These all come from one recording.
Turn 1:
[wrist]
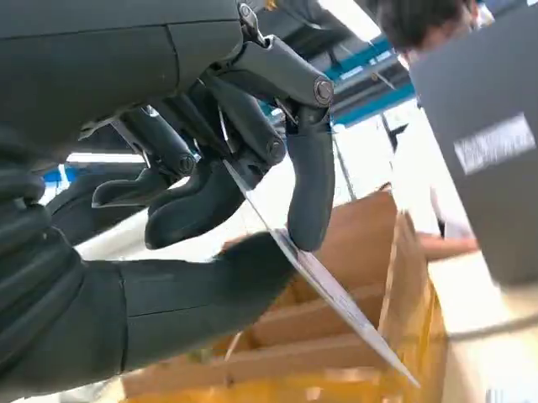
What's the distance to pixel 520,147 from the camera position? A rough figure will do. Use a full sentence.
Pixel 520,147 lies at roughly 313 mm from the camera.
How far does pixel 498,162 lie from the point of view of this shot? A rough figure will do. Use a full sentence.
Seen from the camera, pixel 498,162 lies at a depth of 325 mm.
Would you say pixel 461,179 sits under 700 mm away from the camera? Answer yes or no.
yes
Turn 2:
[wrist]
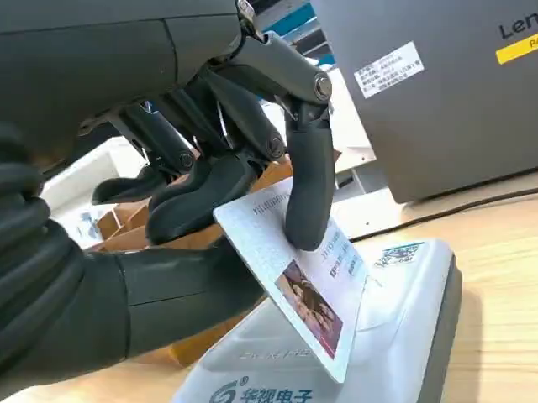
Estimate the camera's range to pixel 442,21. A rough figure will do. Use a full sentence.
Looking through the camera, pixel 442,21 is about 316 mm away.
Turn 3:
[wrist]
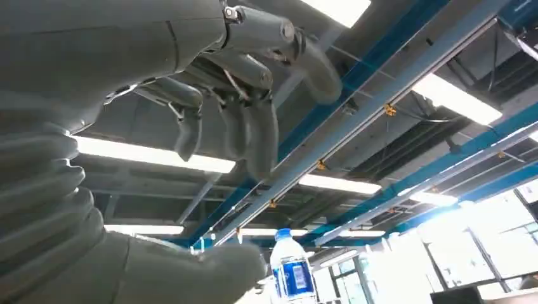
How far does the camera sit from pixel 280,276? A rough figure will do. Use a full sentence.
Measured from the camera, pixel 280,276 is 451 mm away.
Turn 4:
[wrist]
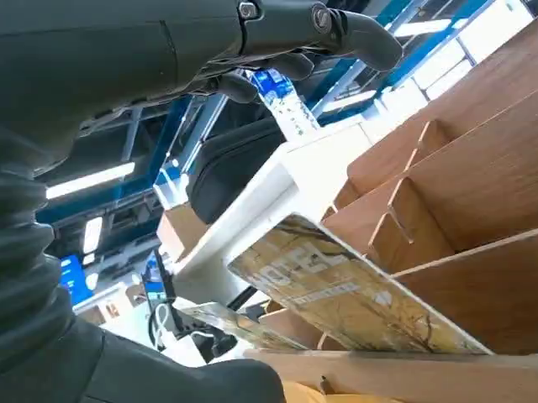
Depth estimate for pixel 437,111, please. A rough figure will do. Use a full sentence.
Pixel 437,111 sits 211 mm from the camera.
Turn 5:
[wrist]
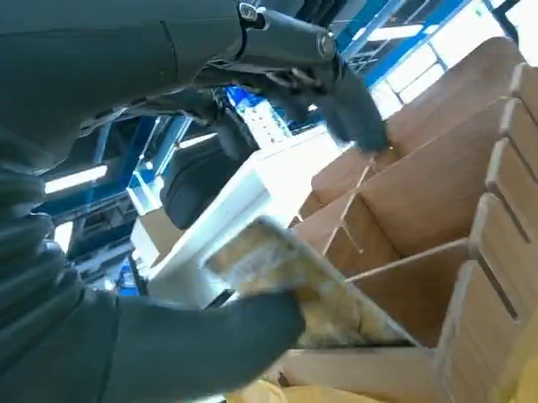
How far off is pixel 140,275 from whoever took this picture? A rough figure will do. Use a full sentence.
Relative to the camera, pixel 140,275 sits at a depth of 1280 mm.
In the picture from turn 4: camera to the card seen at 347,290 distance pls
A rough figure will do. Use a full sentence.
The card seen at 347,290 has a depth from the camera of 87 mm.
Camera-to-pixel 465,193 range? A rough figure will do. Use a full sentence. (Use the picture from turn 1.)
Measured from the camera, pixel 465,193 is 346 mm away.
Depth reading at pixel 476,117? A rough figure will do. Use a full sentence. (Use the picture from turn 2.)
The z-distance from the camera to pixel 476,117 is 334 mm.
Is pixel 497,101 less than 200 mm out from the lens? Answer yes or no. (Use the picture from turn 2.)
no
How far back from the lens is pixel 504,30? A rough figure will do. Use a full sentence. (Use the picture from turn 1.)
Pixel 504,30 appears at a camera distance of 295 mm.
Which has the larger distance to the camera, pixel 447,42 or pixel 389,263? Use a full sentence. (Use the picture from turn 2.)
Seen from the camera, of pixel 447,42 and pixel 389,263 the further one is pixel 447,42.
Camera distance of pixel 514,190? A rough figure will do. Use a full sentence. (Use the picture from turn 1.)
Relative to the camera, pixel 514,190 sits at a depth of 324 mm.
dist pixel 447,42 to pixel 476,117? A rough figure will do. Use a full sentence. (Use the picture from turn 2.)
Taking depth into account, pixel 447,42 and pixel 476,117 are 77 mm apart.
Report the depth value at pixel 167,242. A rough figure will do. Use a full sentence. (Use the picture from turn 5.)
The depth of pixel 167,242 is 1004 mm.
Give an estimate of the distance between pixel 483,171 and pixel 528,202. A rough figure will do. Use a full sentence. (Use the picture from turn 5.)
Going straight from pixel 483,171 to pixel 528,202 covers 47 mm.
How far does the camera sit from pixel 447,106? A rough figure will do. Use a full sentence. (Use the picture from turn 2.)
Pixel 447,106 has a depth from the camera of 342 mm.
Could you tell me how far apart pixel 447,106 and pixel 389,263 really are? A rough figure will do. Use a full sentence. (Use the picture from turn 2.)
Pixel 389,263 lies at a distance from pixel 447,106 of about 249 mm.
